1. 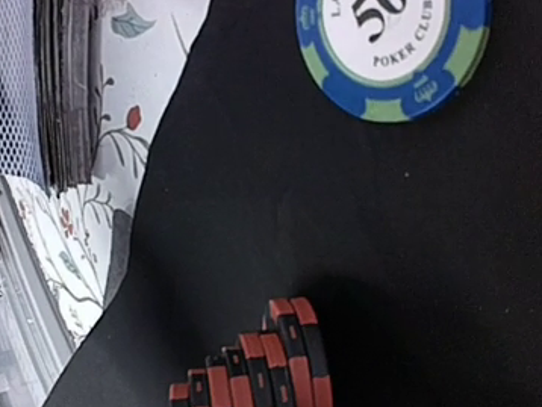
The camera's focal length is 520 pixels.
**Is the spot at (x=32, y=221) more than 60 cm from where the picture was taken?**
No

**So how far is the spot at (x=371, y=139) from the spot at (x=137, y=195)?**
Taking depth into account, the spot at (x=371, y=139) and the spot at (x=137, y=195) are 10.1 cm apart.

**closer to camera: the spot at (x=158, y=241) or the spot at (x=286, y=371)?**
Between the spot at (x=158, y=241) and the spot at (x=286, y=371), the lens is nearest to the spot at (x=286, y=371).

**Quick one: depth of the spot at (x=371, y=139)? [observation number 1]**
Seen from the camera, the spot at (x=371, y=139) lies at a depth of 9.0 cm.

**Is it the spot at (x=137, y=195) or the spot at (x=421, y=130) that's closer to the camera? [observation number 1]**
Comparing the spot at (x=137, y=195) with the spot at (x=421, y=130), the nearer to the camera is the spot at (x=421, y=130).

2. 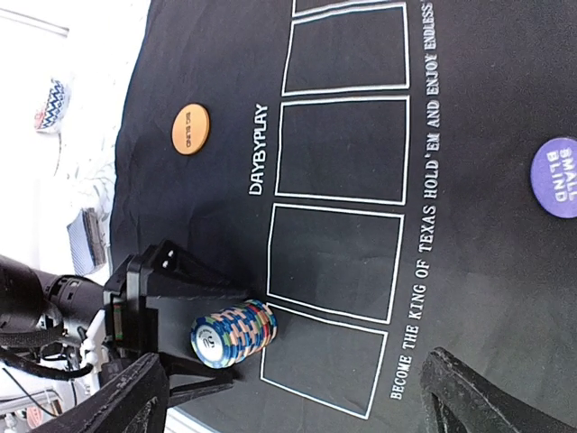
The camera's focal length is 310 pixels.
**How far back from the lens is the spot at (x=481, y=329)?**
The distance from the camera to the spot at (x=481, y=329) is 15.3 cm.

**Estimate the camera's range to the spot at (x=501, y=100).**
The depth of the spot at (x=501, y=100) is 14.8 cm.

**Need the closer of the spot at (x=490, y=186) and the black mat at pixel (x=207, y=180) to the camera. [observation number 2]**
In the comparison between the spot at (x=490, y=186) and the black mat at pixel (x=207, y=180), the closer to the camera is the spot at (x=490, y=186).

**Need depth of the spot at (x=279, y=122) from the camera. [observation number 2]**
Along the camera's viewing axis, the spot at (x=279, y=122) is 22.7 cm out.

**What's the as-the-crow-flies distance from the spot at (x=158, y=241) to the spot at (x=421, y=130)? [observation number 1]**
The segment joining the spot at (x=158, y=241) and the spot at (x=421, y=130) has a length of 9.4 cm.

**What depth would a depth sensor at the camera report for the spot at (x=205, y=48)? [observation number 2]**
The range from the camera to the spot at (x=205, y=48) is 27.4 cm.

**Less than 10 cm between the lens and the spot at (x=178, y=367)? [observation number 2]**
No

